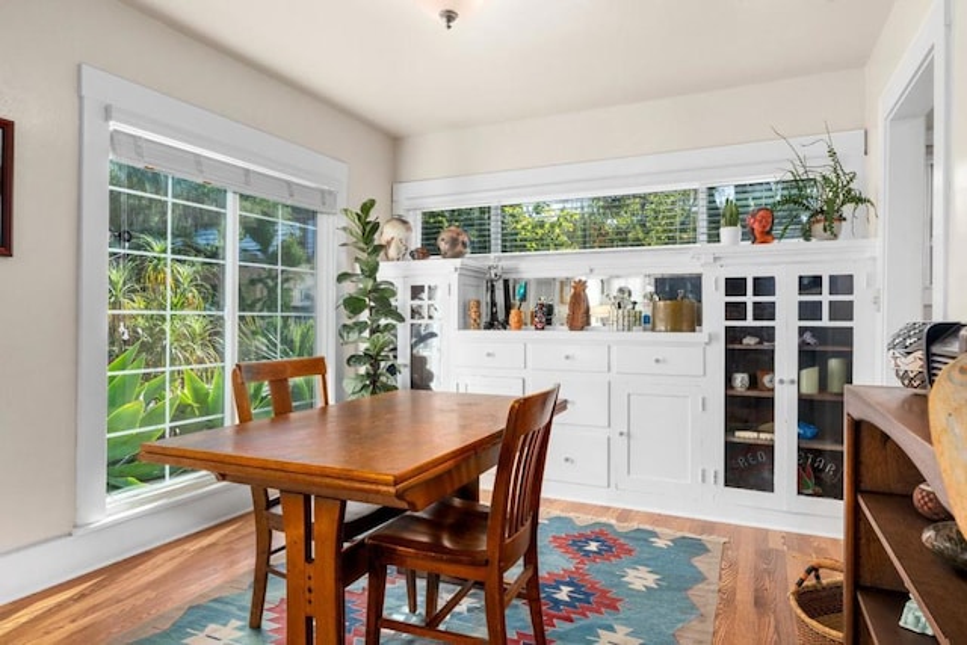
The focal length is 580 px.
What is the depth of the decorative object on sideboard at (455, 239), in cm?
422.3
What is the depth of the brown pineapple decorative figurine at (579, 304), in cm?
390.0
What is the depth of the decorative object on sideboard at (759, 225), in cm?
335.2
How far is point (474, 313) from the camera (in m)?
4.12
